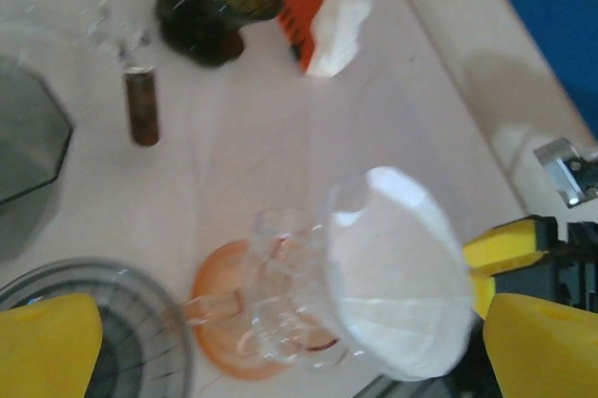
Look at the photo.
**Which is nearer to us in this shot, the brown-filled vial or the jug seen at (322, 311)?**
jug

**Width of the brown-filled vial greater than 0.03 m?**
no

